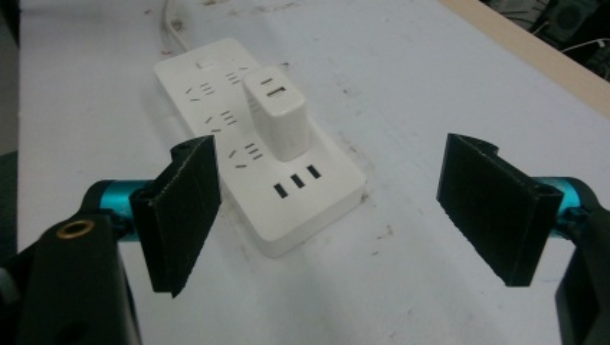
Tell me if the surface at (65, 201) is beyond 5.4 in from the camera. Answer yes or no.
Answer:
yes
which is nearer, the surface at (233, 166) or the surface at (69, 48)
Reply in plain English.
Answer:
Pretty sure it's the surface at (233, 166).
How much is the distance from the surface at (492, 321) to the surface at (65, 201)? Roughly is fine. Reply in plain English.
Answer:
Roughly 13 in in a straight line.
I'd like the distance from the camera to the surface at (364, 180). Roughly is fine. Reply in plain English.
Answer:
I'd estimate 9 in.
